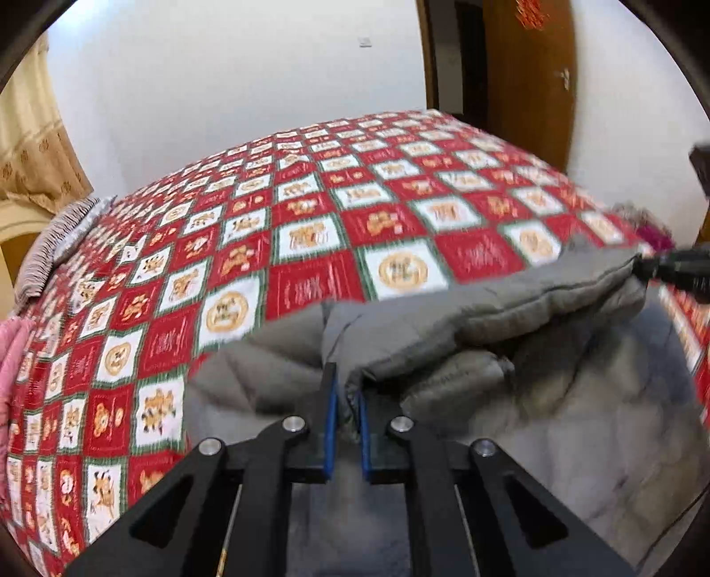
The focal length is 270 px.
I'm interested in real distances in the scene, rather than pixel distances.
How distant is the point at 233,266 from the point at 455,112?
4.237 meters

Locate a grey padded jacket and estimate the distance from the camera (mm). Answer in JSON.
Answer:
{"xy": [510, 320], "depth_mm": 121}

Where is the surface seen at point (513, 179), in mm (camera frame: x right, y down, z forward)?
(314, -231, 404)

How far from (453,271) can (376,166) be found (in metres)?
0.328

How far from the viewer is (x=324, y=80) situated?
54.70 inches

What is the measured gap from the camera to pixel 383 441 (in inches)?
2.73

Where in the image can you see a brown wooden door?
[528,76]

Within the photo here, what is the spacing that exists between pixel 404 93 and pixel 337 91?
517mm

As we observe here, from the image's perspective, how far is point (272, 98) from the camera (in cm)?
140.5

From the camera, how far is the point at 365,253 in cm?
30.1

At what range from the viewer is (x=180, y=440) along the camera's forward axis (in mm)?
189

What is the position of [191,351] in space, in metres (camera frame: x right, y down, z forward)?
(-0.162, 0.052, 0.249)

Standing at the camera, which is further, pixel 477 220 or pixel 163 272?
pixel 163 272

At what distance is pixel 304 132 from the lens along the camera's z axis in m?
0.836

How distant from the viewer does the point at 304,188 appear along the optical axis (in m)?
0.454

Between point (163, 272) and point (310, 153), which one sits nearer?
point (163, 272)

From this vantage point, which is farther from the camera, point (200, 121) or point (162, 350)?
point (200, 121)

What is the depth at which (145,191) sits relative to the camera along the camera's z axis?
2.665 feet

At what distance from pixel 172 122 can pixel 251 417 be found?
208.5cm
